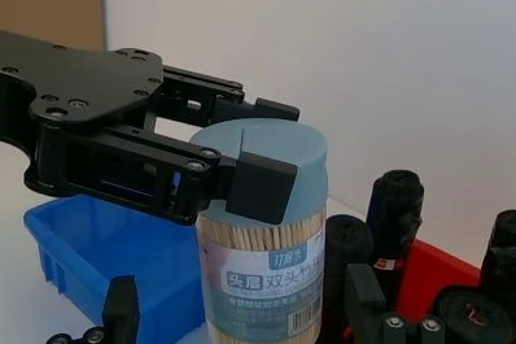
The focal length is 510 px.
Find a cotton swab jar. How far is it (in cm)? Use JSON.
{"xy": [262, 271], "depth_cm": 17.0}
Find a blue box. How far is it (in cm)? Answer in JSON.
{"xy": [95, 242], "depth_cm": 54.0}
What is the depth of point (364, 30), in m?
0.56
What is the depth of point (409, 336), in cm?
13.8
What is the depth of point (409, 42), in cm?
52.9
